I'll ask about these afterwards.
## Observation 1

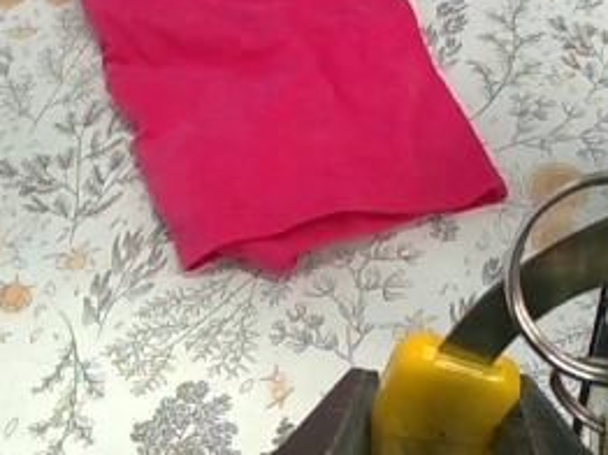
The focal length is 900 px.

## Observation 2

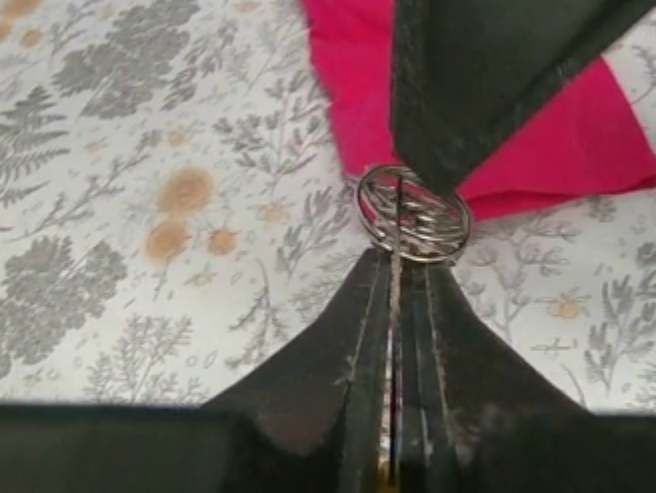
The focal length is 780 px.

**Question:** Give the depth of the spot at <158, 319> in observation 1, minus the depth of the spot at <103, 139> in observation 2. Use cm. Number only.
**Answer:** -8.7

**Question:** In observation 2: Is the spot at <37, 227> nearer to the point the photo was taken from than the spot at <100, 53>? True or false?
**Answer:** True.

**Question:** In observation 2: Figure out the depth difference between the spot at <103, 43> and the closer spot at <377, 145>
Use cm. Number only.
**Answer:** 15.1

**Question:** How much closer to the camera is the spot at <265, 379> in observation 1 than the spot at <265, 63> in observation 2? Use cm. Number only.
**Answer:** 12.9

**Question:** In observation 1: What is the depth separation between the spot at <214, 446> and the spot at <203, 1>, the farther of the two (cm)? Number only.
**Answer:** 18.7

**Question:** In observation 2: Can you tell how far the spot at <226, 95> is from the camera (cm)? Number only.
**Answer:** 60.0

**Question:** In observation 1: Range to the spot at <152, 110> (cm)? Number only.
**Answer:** 59.3

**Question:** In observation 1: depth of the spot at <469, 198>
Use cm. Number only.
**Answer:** 53.2

